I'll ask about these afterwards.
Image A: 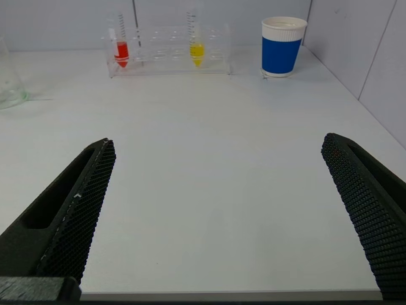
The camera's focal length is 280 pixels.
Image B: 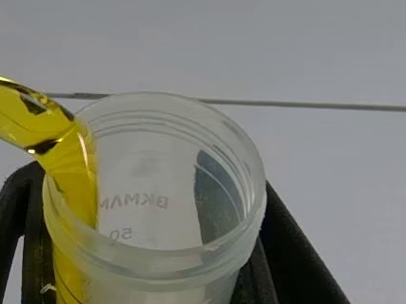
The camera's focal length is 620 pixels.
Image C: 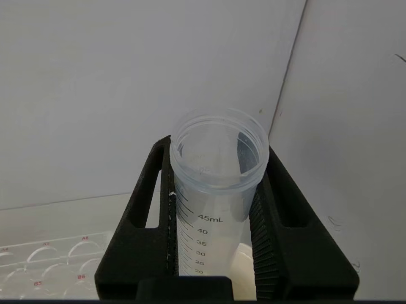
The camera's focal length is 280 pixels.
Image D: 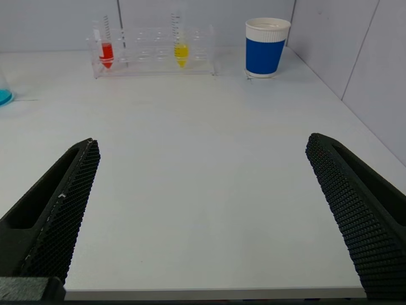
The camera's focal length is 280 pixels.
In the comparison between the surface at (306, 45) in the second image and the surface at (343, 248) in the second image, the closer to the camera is the surface at (343, 248) in the second image.
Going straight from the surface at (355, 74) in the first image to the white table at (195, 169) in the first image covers 32.5 centimetres.
